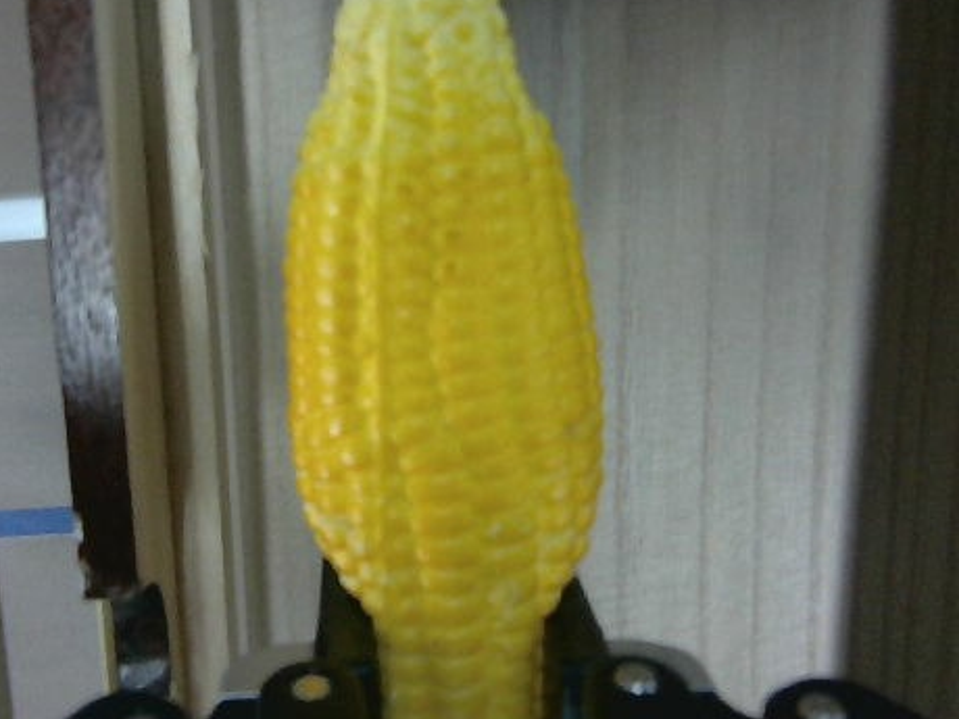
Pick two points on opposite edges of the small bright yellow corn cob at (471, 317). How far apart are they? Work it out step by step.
True size ≈ 4.2 cm
Endpoints: (287, 322), (587, 314)
Size in the image = √((587 - 287)² + (322 - 314)²) = 300 px
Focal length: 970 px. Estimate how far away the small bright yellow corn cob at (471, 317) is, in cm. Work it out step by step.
Depth = focal length · true size / size in the image = 970 · 4.2 / 300 = 13.6 cm
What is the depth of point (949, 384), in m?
0.227
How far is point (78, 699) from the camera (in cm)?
35.4
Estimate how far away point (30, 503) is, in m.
0.339
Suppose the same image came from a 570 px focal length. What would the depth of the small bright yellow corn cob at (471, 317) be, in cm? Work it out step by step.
Depth = focal length · true size / size in the image = 570 · 4.2 / 300 = 8.0 cm
